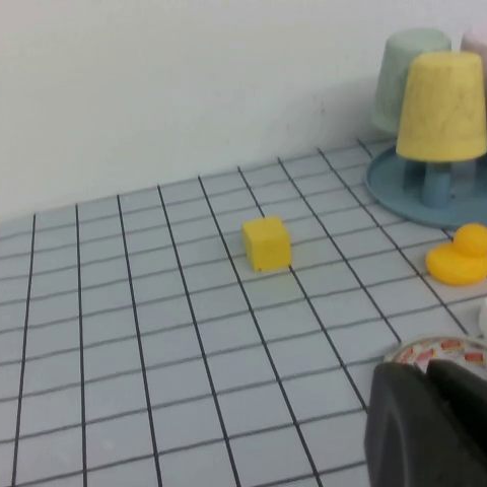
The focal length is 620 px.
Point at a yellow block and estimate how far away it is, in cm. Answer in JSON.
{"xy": [267, 242], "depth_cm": 53.4}
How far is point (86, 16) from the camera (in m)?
0.59
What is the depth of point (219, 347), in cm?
48.2
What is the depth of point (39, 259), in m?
0.62
